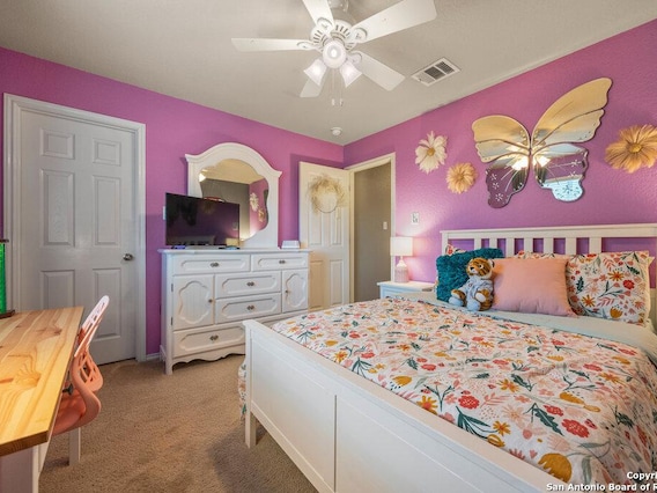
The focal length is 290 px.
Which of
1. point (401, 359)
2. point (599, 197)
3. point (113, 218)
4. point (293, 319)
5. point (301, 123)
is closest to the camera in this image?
point (401, 359)

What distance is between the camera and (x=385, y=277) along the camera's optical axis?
14.8ft

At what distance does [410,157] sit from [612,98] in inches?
67.0

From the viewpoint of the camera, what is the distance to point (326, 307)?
12.8 feet

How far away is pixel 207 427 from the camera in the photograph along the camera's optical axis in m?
1.76

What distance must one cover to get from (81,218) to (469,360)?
10.1 ft

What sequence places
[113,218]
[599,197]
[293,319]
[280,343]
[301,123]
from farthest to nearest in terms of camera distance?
[301,123]
[113,218]
[599,197]
[293,319]
[280,343]

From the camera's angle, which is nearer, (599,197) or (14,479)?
(14,479)

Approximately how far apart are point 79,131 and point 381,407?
315 centimetres

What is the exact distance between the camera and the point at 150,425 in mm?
1782

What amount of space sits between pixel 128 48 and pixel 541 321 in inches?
129

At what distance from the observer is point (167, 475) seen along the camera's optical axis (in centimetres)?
141

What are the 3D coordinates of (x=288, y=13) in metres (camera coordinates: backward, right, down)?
(-1.82, -0.25, -1.45)

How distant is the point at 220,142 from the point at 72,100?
3.92ft

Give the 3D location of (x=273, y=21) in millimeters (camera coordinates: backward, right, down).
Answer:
(-1889, -352, -1456)

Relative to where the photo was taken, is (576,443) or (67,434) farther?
(67,434)

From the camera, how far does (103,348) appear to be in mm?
2625

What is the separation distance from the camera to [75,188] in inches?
98.3

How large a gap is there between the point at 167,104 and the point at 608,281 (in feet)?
12.3

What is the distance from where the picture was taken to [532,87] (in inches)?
94.0

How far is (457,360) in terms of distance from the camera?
1066 millimetres

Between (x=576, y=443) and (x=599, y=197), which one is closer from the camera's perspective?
(x=576, y=443)

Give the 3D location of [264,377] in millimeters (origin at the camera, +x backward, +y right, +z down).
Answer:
(-1519, -331, 682)
